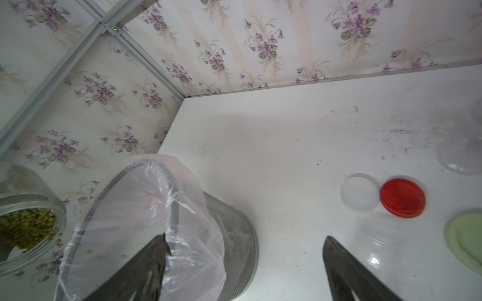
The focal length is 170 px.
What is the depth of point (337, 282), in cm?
7.8
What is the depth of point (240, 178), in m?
0.499
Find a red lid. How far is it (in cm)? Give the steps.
Location: (402, 197)
Opposite edges: (394, 214), (411, 181)
Apparent span = √((411 - 394)² + (214 - 181)²) = 37 px
Real span ≈ 6.4 cm
Distance from the camera = focal length · real span / apparent span = 170 · 6.4 / 37 = 29.4 cm
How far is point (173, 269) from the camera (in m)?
0.164
